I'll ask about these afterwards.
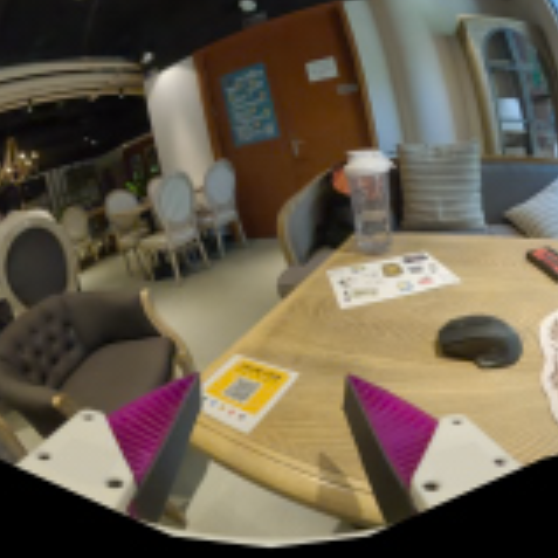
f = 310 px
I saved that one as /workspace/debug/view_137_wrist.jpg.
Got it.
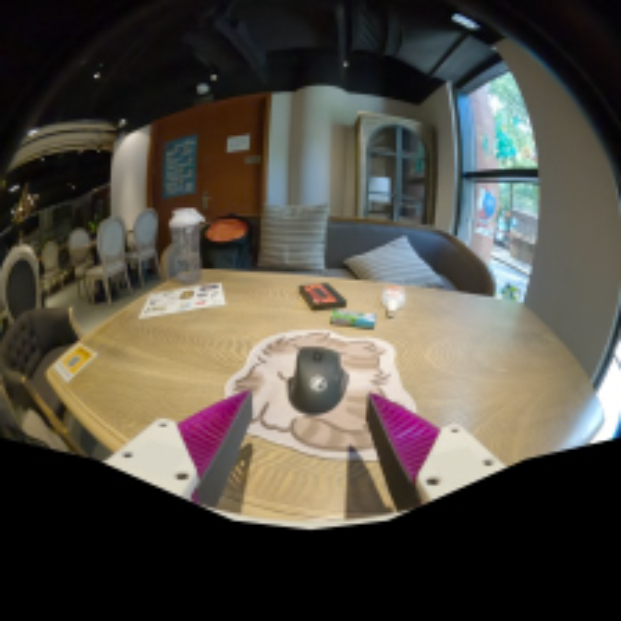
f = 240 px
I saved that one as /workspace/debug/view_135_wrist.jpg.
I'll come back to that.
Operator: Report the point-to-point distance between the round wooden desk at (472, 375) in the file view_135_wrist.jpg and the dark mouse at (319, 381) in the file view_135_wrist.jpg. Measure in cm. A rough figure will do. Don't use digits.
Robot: Twenty-six centimetres.
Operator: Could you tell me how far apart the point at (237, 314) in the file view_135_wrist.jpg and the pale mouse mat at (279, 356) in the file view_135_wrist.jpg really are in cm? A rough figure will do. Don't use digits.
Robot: Seventeen centimetres.
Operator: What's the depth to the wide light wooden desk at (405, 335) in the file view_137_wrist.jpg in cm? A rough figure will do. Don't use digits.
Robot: Thirty-eight centimetres.
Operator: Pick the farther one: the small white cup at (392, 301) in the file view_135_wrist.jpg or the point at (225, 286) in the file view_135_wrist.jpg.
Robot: The point at (225, 286) in the file view_135_wrist.jpg.
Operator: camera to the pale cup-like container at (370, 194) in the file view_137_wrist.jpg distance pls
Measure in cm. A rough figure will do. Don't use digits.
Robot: Fifty-eight centimetres.
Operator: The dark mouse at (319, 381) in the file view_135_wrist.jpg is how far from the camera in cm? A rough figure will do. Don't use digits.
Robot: Twenty-eight centimetres.
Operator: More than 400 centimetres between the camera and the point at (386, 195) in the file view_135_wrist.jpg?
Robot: Nope.
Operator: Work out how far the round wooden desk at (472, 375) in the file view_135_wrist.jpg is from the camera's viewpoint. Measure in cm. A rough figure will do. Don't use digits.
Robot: Thirty-two centimetres.
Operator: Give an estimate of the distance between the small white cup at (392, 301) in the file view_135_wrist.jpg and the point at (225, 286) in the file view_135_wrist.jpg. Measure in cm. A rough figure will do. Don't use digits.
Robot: Forty-three centimetres.
